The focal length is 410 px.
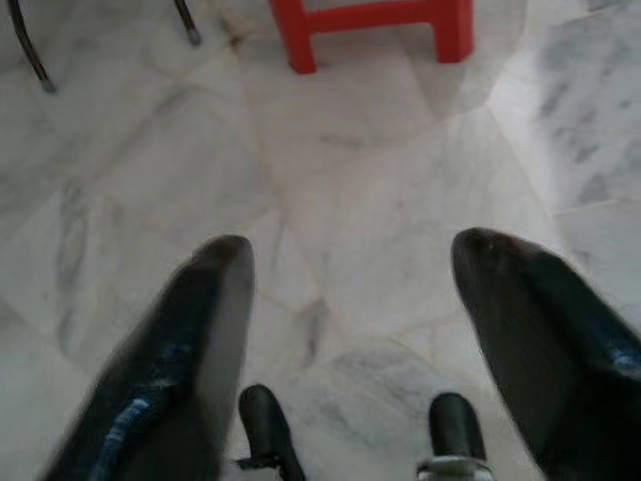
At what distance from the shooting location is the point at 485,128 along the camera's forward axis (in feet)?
2.218

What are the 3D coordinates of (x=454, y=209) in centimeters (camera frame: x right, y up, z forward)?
(22.1, 4.2, 66.1)

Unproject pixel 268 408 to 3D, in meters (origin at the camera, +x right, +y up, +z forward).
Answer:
(-0.069, -0.233, 0.541)

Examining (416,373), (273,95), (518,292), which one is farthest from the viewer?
(273,95)

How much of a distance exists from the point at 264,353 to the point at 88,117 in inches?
28.18

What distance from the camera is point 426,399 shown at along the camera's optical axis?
0.607 meters

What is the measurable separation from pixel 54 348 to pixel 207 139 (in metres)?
0.560

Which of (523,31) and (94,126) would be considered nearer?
(523,31)

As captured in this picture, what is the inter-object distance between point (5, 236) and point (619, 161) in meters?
1.271

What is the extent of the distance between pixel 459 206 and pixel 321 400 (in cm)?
39.0

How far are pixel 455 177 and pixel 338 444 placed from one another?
18.60 inches

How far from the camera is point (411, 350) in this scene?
62.9 cm

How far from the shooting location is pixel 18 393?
87.6 centimetres

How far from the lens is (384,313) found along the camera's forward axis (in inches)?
25.82

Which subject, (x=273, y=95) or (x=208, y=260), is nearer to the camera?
(x=208, y=260)

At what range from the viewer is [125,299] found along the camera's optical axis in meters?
0.835

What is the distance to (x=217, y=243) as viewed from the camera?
0.089 meters

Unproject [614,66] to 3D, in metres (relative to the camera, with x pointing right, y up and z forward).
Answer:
(0.473, 0.271, 0.642)

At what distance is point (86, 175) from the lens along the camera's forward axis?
0.925 m

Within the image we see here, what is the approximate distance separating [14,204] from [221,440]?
1.170m

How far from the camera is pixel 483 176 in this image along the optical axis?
658mm

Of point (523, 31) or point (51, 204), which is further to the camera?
point (51, 204)

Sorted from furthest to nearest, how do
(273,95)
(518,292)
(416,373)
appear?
(273,95) > (416,373) > (518,292)
